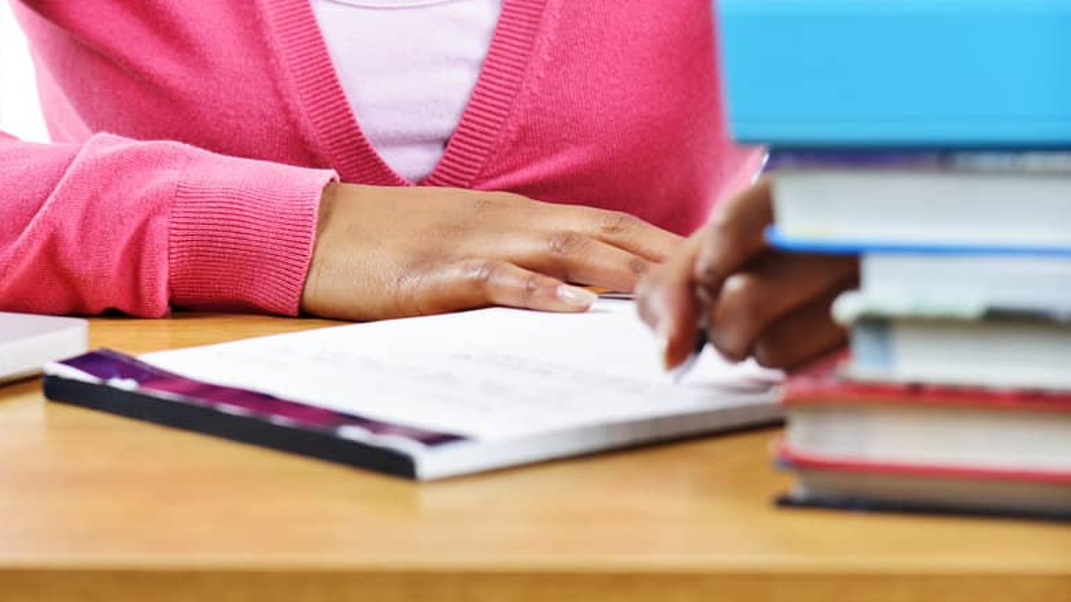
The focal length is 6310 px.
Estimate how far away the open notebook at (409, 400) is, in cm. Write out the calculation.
Opposite edges: (45, 377), (778, 418)
Physical size ~ 21.5 cm
Size in pixels = sqrt((778 - 45)**2 + (418 - 377)**2) = 734 px
Depth = focal length * physical size / size in pixels = 6310 * 21.5 / 734 = 184.8 cm
